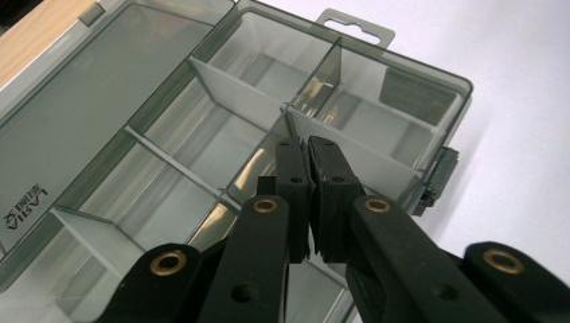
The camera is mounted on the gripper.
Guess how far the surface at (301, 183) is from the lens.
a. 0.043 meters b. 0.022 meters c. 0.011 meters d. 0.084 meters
d. 0.084 meters
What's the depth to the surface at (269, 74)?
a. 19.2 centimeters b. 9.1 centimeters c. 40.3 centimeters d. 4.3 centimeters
a. 19.2 centimeters
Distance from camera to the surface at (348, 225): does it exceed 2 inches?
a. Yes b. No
a. Yes
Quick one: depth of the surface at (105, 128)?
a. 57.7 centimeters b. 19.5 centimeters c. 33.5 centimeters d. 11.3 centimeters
b. 19.5 centimeters
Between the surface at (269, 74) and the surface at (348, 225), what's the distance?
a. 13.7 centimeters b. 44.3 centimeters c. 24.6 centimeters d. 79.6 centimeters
a. 13.7 centimeters
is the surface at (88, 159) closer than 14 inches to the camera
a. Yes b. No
a. Yes
